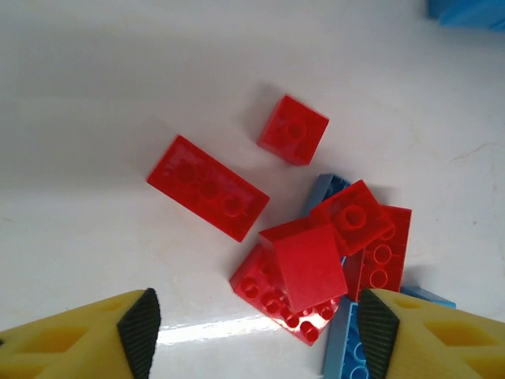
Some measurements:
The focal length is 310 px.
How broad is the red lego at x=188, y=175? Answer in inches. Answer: 1.2 inches
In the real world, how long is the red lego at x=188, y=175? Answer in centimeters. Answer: 6.2 centimeters
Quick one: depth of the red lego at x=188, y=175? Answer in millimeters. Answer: 170 millimeters
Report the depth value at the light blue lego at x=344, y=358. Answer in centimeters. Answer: 19.9 centimeters
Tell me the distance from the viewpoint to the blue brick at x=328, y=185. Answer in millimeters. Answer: 191 millimeters
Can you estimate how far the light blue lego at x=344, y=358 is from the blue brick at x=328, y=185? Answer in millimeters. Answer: 113 millimeters
